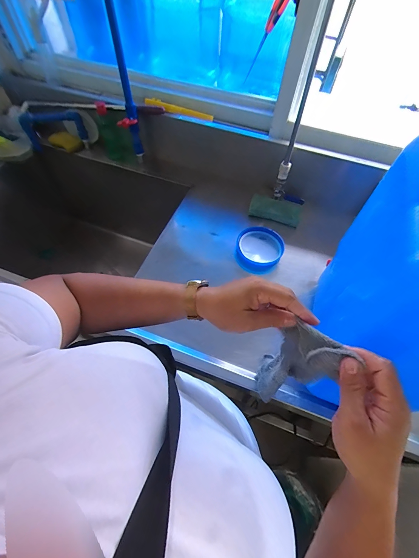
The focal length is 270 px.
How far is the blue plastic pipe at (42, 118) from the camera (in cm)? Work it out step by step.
Edges: (24, 131), (82, 119)
True span ≈ 18.7 cm
Span in the image = √((82 - 24)² + (131 - 119)²) = 59 px
Distance = focal length × true span / span in the image = 270 × 18.7 / 59 = 85.6 cm
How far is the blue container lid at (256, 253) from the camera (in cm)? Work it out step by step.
Edges: (235, 250), (284, 250)
True span ≈ 12.9 cm
Span in the image = 284 - 235 = 49 px
Distance = focal length × true span / span in the image = 270 × 12.9 / 49 = 71.1 cm
